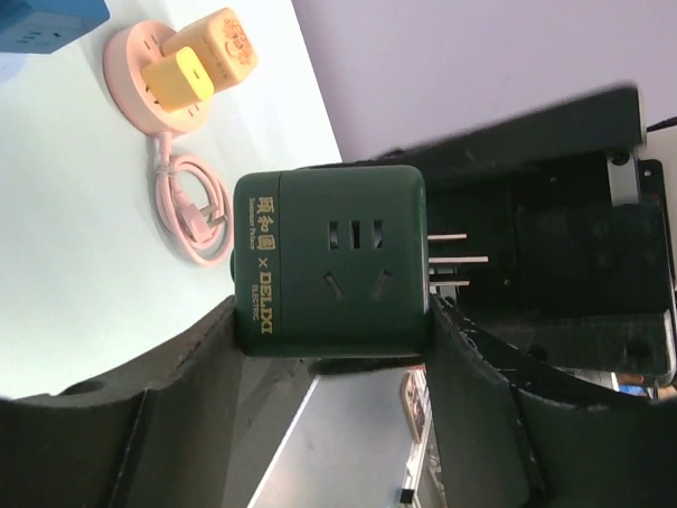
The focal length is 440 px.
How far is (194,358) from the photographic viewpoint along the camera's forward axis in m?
0.090

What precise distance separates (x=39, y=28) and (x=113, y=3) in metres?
0.170

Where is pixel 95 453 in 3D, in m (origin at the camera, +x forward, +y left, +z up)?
(0.055, 0.030, -0.025)

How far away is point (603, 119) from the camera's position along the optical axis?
15.5 cm

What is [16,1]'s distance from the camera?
0.229 metres

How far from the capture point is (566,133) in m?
0.161

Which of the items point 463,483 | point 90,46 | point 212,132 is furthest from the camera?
point 212,132

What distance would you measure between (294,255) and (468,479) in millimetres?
68

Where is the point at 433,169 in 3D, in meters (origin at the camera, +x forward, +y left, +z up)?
(0.171, -0.037, 0.033)

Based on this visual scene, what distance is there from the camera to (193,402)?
0.278 ft

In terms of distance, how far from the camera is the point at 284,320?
121mm

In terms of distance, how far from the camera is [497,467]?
0.236 ft

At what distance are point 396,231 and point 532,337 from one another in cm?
8.6

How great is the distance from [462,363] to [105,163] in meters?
0.361

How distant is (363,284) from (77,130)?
324 mm

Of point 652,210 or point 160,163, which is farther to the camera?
point 160,163

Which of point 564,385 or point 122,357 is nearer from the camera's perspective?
point 564,385

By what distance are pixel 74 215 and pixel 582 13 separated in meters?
0.731

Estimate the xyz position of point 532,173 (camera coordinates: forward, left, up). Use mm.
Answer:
(188, -84, 35)

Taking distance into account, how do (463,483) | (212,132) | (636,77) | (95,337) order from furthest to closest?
(636,77) → (212,132) → (95,337) → (463,483)

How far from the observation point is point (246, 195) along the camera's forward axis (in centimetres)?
12.4

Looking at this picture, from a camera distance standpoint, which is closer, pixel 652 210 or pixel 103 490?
pixel 103 490

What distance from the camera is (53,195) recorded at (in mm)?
317
